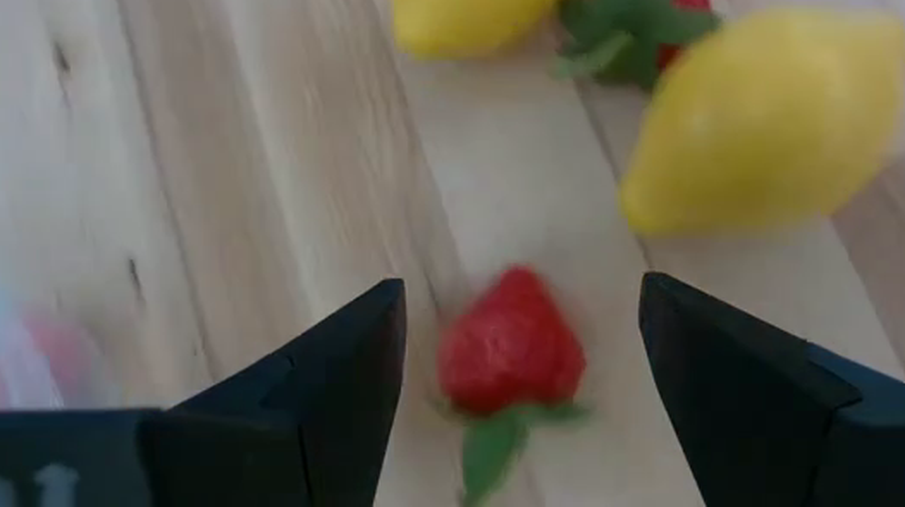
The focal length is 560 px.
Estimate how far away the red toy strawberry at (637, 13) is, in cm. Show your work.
Actual span ≈ 3.4 cm
Edge pixels: (559, 11), (714, 15)
Span in the image = √((714 − 559)² + (15 − 11)²) = 155 px
Depth = focal length × actual span ÷ span in the image = 560 × 3.4 ÷ 155 = 12.3 cm
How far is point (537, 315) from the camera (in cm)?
11.8
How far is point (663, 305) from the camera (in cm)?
9.4
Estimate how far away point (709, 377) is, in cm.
8.0
